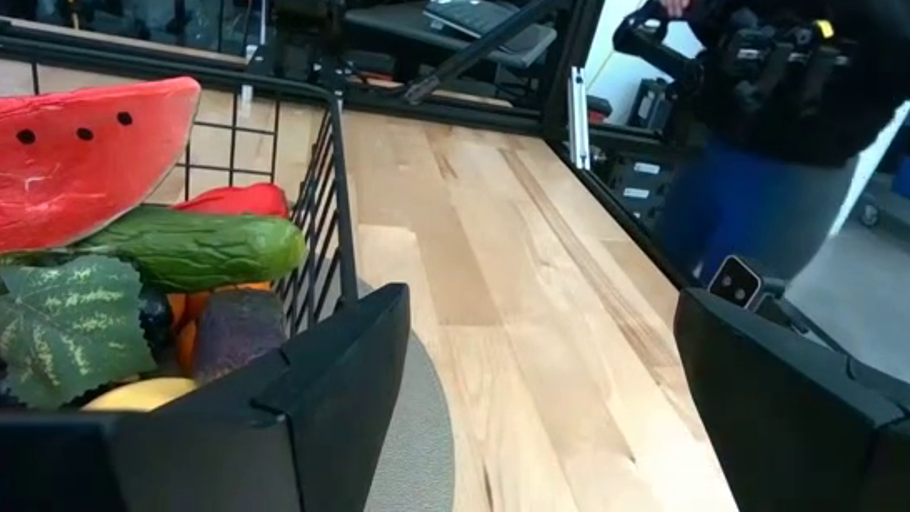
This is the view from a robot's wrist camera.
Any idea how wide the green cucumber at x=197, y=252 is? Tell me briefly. Side to side, the width of the green cucumber at x=197, y=252 is about 3.7 centimeters.
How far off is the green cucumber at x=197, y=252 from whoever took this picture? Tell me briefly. The estimated depth of the green cucumber at x=197, y=252 from the camera is 24.8 centimeters.
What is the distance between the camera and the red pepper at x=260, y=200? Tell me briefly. In camera coordinates, the red pepper at x=260, y=200 has a depth of 33.3 centimeters.
